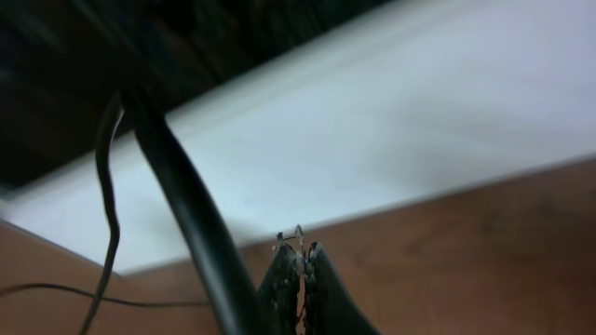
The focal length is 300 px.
Which one is farther, camera-wise: the point at 163,258 or the point at 447,79? -> point at 163,258
So how far away from us is the point at 501,207 in this picture? [mm] Digits only. -> 538
The point at 61,37 vs the point at 291,220: is the first one nearer the camera? True or false? -> False.
At what distance from the camera does the point at 416,188 appear? [mm] Digits only. -> 602
Depth reading at the point at 264,152? [mm] Digits only. -> 551
Please compute the straight-line distance between the point at 416,188 and the point at 501,207. [mm] Digits only. -> 146
